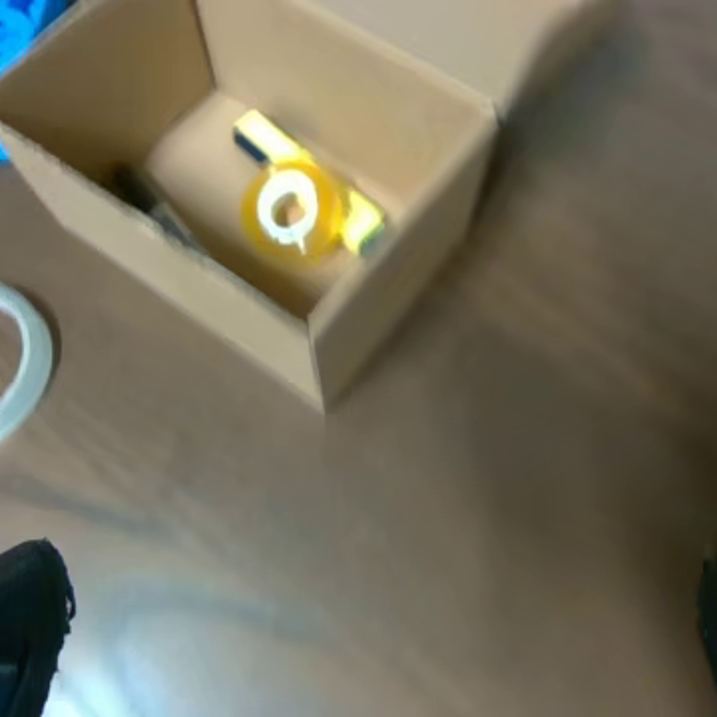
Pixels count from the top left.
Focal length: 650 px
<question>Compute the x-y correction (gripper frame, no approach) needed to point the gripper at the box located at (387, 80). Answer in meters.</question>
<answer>0.002 to the right, 0.063 up</answer>
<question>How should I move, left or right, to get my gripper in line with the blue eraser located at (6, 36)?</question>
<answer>left</answer>
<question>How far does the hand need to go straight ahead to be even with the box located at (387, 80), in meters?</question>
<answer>0.264</answer>
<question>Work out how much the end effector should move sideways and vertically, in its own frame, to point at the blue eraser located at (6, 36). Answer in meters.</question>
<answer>0.229 to the left, 0.086 up</answer>
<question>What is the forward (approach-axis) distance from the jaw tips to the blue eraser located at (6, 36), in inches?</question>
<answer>14.2</answer>
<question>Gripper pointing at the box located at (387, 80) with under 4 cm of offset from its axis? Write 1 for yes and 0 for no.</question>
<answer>0</answer>
